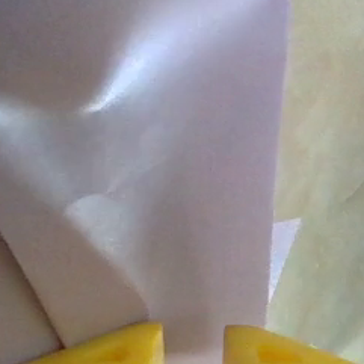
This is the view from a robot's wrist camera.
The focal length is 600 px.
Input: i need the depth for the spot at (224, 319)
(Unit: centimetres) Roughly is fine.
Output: 11 centimetres
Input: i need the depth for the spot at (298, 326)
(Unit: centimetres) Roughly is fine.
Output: 15 centimetres
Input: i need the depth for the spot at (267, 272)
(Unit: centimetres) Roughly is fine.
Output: 11 centimetres
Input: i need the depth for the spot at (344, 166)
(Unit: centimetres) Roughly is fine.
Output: 14 centimetres
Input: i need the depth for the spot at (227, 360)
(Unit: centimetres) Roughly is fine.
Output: 8 centimetres
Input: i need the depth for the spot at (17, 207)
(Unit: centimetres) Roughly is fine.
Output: 7 centimetres
